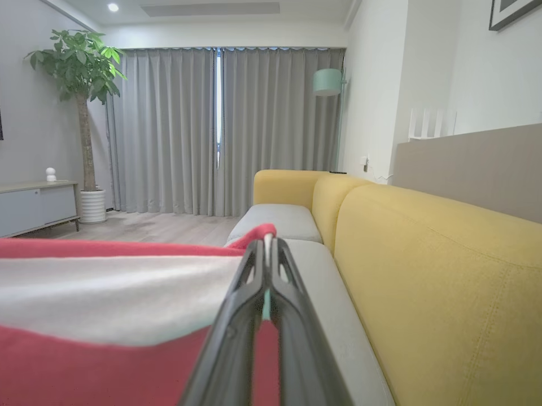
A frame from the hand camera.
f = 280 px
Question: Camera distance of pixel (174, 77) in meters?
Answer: 3.45 metres.

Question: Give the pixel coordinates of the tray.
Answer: Not found.

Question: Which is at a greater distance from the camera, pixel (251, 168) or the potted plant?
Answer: Pixel (251, 168).

